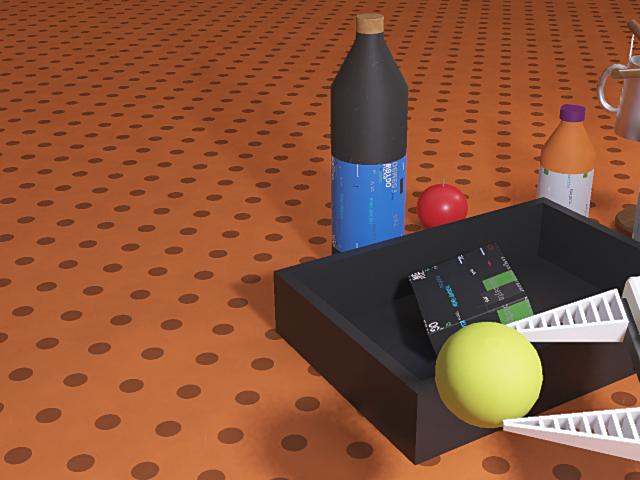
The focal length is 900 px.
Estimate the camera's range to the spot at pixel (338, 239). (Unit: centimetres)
Approx. 106.8 cm.
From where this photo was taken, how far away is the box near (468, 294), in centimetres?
Approx. 92.1 cm.
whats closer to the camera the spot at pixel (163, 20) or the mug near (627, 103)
The mug near (627, 103).
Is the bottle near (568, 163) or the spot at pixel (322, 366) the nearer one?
The spot at pixel (322, 366).
